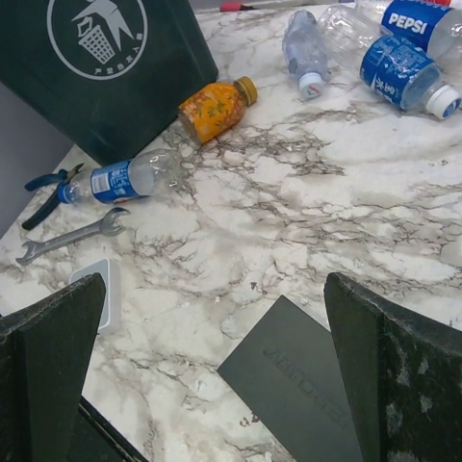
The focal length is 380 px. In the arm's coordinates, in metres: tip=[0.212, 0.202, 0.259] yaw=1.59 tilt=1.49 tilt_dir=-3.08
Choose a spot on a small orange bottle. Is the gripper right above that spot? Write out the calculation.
Small orange bottle: at (217, 108)
Spot straight below the gripper: (329, 395)
Offset right in the image ≈ -0.092 m
Offset up in the image ≈ 0.387 m
Image right, in the arm's axes = (cos(yaw), sin(yaw)) = (cos(1.59), sin(1.59)) = (-0.019, 1.000)
Image up, in the arm's axes = (-sin(yaw), cos(yaw)) = (-1.000, -0.019)
Move = offset right × image right + offset up × image up = -0.092 × (-0.019, 1.000) + 0.387 × (-1.000, -0.019) = (-0.385, -0.099) m
Target = tip + move = (0.212, 0.202) + (-0.385, -0.099) = (-0.173, 0.103) m
Length of the move = √((-0.385)² + (-0.099)²) = 0.398 m
Lined up (within 0.02 m)? 0.398 ≥ 0.02, so no
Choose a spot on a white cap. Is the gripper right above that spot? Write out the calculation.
White cap: at (443, 103)
Spot straight below the gripper: (329, 395)
Offset right in the image ≈ 0.171 m
Offset up in the image ≈ 0.278 m
Image right, in the arm's axes = (cos(yaw), sin(yaw)) = (cos(1.59), sin(1.59)) = (-0.019, 1.000)
Image up, in the arm's axes = (-sin(yaw), cos(yaw)) = (-1.000, -0.019)
Move = offset right × image right + offset up × image up = 0.171 × (-0.019, 1.000) + 0.278 × (-1.000, -0.019) = (-0.281, 0.166) m
Target = tip + move = (0.212, 0.202) + (-0.281, 0.166) = (-0.069, 0.368) m
Length of the move = √((-0.281)² + 0.166²) = 0.326 m
Lined up (within 0.02 m)? 0.326 ≥ 0.02, so no
